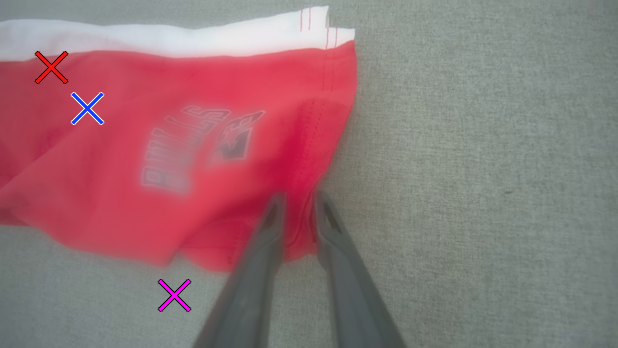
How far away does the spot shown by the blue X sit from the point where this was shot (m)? 0.138 metres.
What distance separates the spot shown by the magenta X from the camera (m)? 0.128 metres.
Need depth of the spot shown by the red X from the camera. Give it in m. 0.149 metres.
